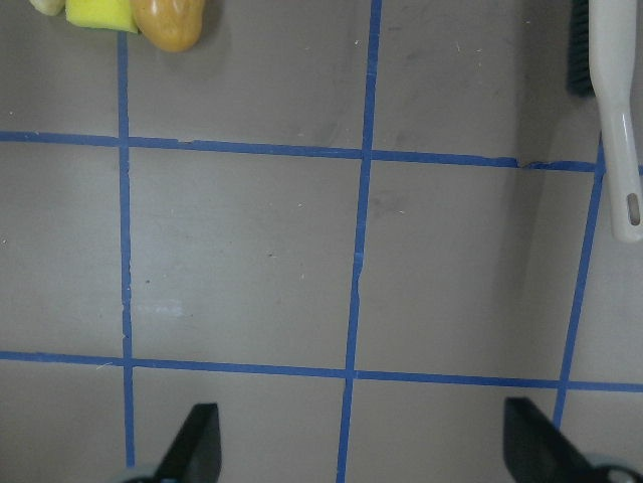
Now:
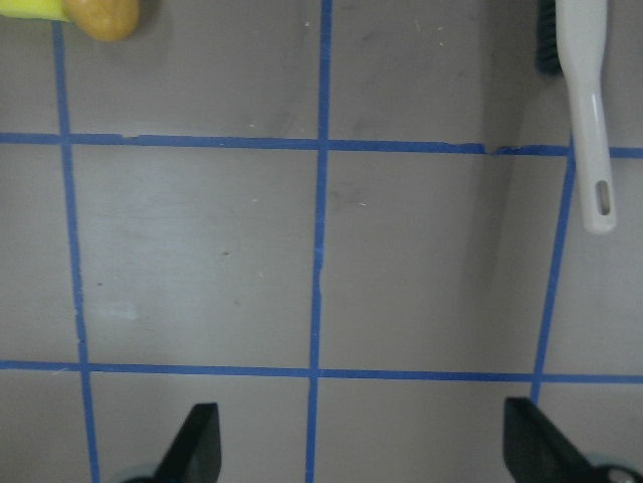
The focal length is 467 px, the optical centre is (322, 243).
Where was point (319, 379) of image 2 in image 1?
[354, 381]
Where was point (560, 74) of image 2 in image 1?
[590, 95]
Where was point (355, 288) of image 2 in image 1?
[391, 291]
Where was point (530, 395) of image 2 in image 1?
[556, 402]
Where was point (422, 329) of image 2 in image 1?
[454, 333]
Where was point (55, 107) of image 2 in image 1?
[117, 112]
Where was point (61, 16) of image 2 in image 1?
[129, 27]
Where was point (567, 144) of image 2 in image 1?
[594, 161]
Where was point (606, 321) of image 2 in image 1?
[629, 330]
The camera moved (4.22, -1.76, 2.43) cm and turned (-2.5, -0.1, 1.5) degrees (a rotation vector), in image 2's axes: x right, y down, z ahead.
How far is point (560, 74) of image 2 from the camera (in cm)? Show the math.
In image 1: (590, 95)
Lens distortion: small
With the camera's turn undone = (590, 95) rotated by (2.5, 0.1, -1.5) degrees = (591, 65)
Parallax in x = 591 − 560 = 31 px
Pixels from centre = 591 − 322 = 269 px
Depth = (focal length × move right − pixels from centre × move ahead) ÷ parallax = (467 × 4.22 − 269 × 2.43) ÷ 31 = (1970.74 − 653.67) ÷ 31 = 1317.07 ÷ 31 = 42.5 cm
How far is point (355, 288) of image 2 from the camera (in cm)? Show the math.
In image 1: (391, 291)
Lens distortion: small
With the camera's turn undone = (391, 291) rotated by (2.5, 0.1, -1.5) degrees = (393, 269)
Parallax in x = 393 − 355 = 38 px
Pixels from centre = 393 − 322 = 71 px
Depth = (focal length × move right − pixels from centre × move ahead) ÷ parallax = (467 × 4.22 − 71 × 2.43) ÷ 38 = (1970.74 − 172.53) ÷ 38 = 1798.21 ÷ 38 = 47.3 cm
